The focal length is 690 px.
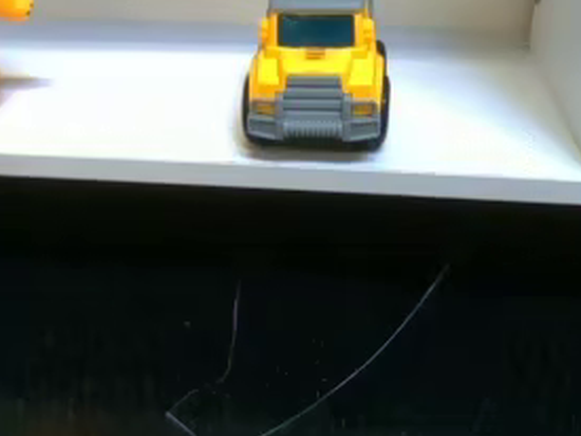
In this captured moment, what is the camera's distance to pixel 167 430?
0.287 m

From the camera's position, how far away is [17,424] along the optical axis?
0.957 ft

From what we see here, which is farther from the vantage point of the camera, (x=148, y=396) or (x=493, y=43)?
(x=493, y=43)

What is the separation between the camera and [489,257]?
392 millimetres

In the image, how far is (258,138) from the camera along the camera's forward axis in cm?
29.4

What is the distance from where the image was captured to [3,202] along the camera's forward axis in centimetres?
45.1

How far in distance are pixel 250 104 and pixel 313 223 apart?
0.150 meters

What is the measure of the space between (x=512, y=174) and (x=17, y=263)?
0.899ft

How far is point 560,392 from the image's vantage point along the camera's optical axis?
30.3 cm

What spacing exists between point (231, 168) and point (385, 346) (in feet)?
0.374

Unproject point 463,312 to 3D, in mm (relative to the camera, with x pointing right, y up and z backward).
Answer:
(89, -49, -352)

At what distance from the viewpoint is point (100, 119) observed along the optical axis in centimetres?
34.0

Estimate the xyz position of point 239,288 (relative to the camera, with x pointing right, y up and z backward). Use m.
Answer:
(-0.027, -0.038, -0.370)

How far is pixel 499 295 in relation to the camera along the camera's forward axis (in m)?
0.363

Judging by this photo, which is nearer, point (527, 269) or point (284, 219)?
point (527, 269)

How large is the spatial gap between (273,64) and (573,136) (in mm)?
145

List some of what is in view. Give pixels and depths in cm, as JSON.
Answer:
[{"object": "yellow truck", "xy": [317, 47], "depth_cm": 28.4}]

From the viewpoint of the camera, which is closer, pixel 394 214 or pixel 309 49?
pixel 309 49
